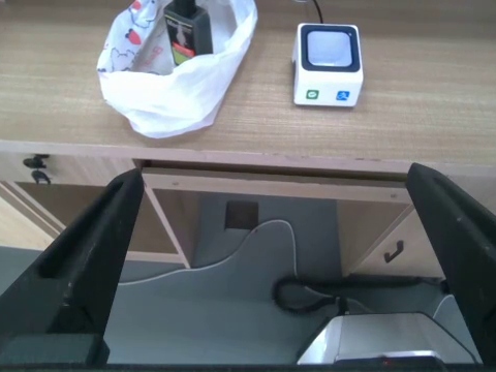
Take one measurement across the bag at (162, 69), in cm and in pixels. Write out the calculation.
Real size ≈ 19.5 cm
Edge pixels: (97, 69), (237, 69)
Size in the image = 237 - 97 = 140 px
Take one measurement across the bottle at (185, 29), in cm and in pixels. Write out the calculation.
Real size ≈ 6.5 cm
Edge pixels: (169, 34), (210, 24)
Size in the image = √((210 - 169)² + (34 - 24)²) = 42 px
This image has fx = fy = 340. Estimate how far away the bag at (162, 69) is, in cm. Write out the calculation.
Distance from the camera = focal length × real size / size in the image = 340 × 19.5 / 140 = 47.4 cm
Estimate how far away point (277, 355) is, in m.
1.00
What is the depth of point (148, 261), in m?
1.15
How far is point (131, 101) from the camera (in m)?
0.44
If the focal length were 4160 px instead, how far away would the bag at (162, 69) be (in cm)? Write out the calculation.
Distance from the camera = focal length × real size / size in the image = 4160 × 19.5 / 140 = 579.4 cm
